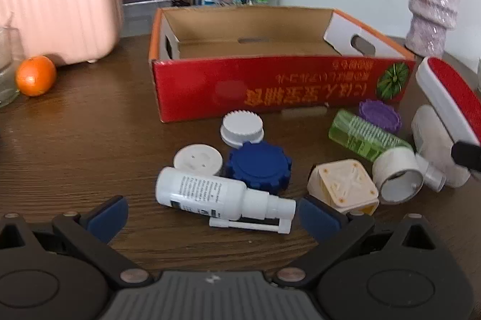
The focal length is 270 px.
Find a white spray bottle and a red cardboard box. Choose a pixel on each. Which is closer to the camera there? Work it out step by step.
White spray bottle: at (215, 197), depth ≈ 17.3 cm
Red cardboard box: at (272, 86), depth ≈ 26.3 cm
Depths: 17.3 < 26.3
Answer: white spray bottle
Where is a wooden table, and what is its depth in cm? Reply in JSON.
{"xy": [79, 151], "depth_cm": 24.3}
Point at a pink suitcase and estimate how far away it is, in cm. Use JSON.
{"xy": [36, 0], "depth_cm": 30.2}
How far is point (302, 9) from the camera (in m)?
0.433
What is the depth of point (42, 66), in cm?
31.6
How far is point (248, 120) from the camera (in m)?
0.252
